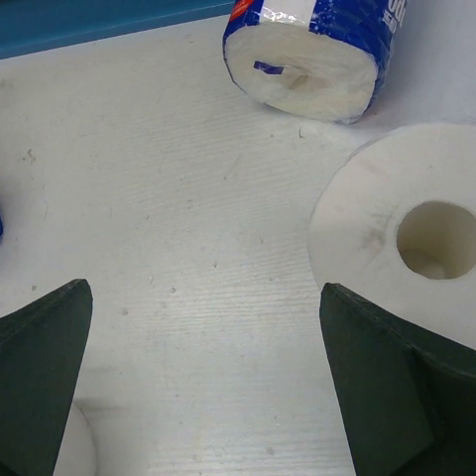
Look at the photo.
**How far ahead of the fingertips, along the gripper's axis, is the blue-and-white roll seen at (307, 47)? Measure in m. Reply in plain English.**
The fingertips would draw level with the blue-and-white roll seen at (307, 47) after a forward move of 0.155 m.

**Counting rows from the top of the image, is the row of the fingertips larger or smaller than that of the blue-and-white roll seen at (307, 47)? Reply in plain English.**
The row number is larger for the fingertips.

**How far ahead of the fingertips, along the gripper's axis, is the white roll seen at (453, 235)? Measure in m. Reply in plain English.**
The fingertips would draw level with the white roll seen at (453, 235) after a forward move of 0.051 m.

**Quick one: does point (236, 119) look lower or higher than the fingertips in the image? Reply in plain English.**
In the image, point (236, 119) appears higher than the fingertips.

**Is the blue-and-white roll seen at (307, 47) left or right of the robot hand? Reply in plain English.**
To line up with the blue-and-white roll seen at (307, 47), the gripper must shift right.

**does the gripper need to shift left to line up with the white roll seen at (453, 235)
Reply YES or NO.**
NO

